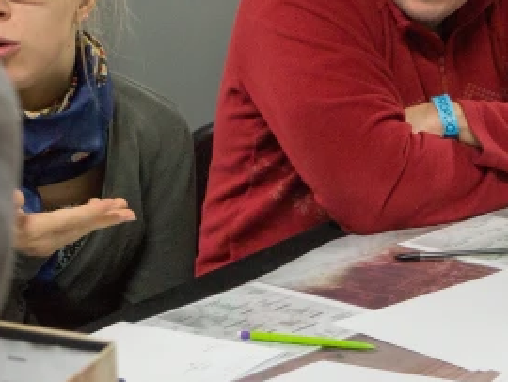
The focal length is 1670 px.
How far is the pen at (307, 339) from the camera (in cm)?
172.2
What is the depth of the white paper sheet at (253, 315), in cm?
182.7
